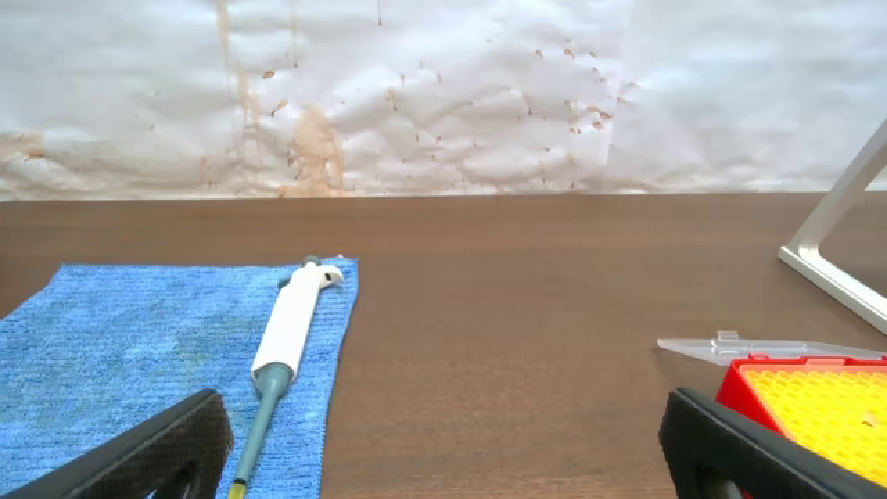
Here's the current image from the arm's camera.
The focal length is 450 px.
how far left-right is the pipette relative to the hand
Reply in plain English. -> Maybe 12.1 centimeters left.
Estimate how far the blue cloth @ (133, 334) sits to the left or right of the gripper tips. Reply in plain English. -> Around 26.0 centimeters left.
How far in the gripper's pointing direction does the blue cloth lie beyond the fingertips? Reply in plain English. -> That'd be 20.9 centimeters.
